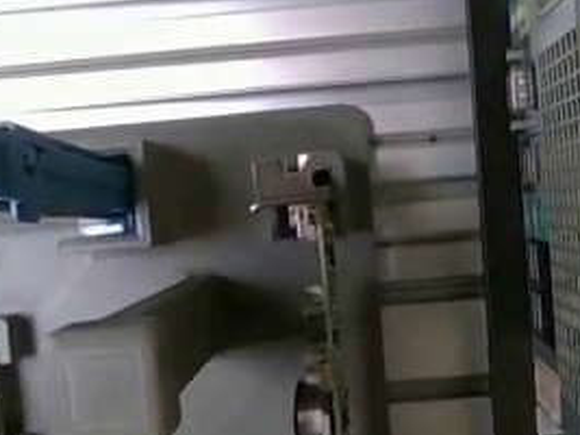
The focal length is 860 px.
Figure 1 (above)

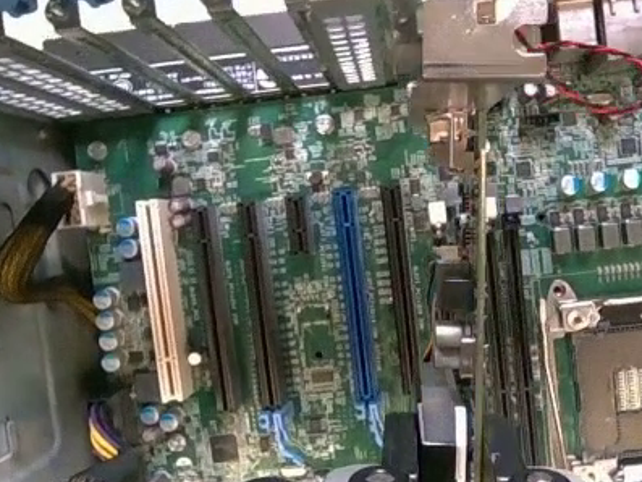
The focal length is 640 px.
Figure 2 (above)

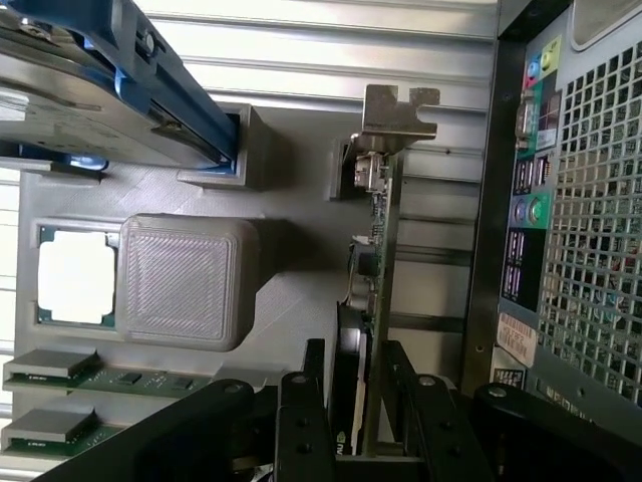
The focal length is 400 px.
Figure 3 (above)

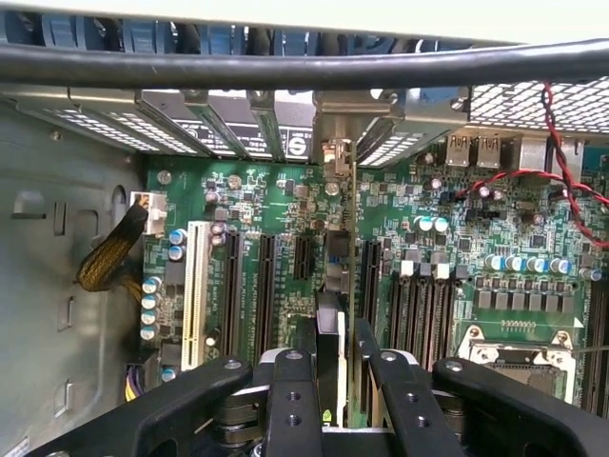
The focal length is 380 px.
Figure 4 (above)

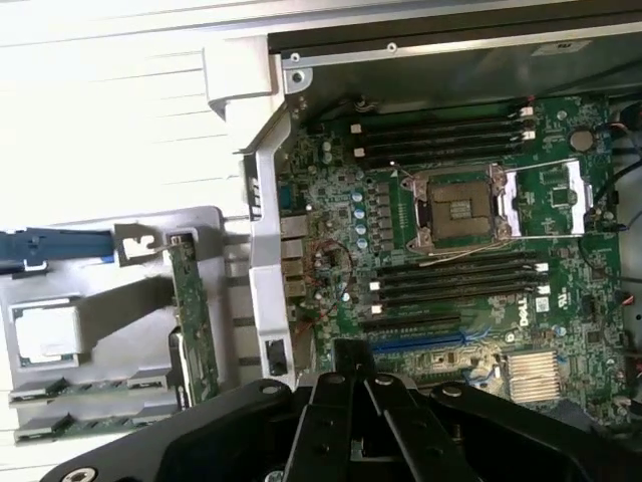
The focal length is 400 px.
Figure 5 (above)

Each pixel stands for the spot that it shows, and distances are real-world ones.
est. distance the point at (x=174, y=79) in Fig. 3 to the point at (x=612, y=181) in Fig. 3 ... 14.6cm
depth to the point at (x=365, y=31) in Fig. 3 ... 22.3cm
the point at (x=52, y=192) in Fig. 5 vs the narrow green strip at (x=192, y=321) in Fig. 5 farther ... the point at (x=52, y=192) in Fig. 5
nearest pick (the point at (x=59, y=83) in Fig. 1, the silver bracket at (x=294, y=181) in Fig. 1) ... the silver bracket at (x=294, y=181) in Fig. 1
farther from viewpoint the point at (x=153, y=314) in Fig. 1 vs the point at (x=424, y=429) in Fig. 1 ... the point at (x=424, y=429) in Fig. 1
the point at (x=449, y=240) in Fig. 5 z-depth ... 35.3cm
